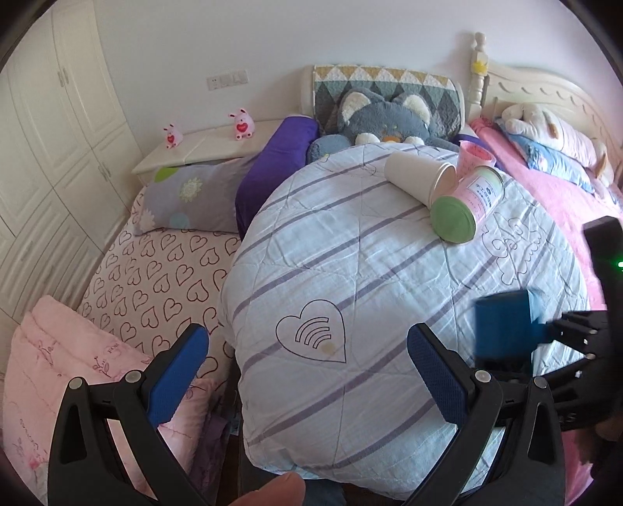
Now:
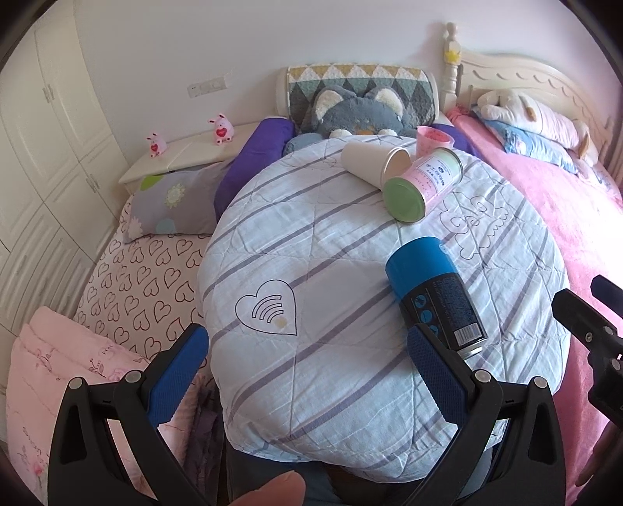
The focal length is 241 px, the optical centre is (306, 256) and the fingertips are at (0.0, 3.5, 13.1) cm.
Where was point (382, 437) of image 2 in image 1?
[426, 463]
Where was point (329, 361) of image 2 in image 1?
[379, 391]
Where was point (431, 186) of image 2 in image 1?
[481, 208]
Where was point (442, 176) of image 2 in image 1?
[489, 198]
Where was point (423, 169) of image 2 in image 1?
[474, 190]
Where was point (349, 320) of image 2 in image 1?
[400, 347]
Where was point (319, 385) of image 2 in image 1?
[367, 416]
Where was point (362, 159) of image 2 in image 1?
[408, 172]
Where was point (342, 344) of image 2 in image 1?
[393, 373]
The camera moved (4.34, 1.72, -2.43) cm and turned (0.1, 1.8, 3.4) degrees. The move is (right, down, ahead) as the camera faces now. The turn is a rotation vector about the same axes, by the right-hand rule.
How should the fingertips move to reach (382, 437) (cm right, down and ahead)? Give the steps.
Same point in image 1: (426, 463)
Lens distortion: too large to triangulate
Depth by eye ≈ 15.3 cm
Right of the camera ≈ 6.5 cm
Down from the camera ≈ 15.3 cm
Offset = (right, down, depth) − fingertips = (6.5, 15.3, 15.3) − (0.0, 3.5, 13.1) = (6.5, 11.8, 2.2) cm
Is that point where the fingertips would close? no
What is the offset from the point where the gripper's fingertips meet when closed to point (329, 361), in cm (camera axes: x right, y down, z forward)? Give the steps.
Same point in image 1: (379, 391)
Lens distortion: too large to triangulate
Depth by eye ≈ 20.2 cm
Right of the camera ≈ 2.1 cm
Down from the camera ≈ 9.4 cm
Offset = (right, down, depth) − fingertips = (2.1, 9.4, 20.2) − (0.0, 3.5, 13.1) = (2.1, 5.9, 7.1) cm
Is that point where the fingertips would close? no
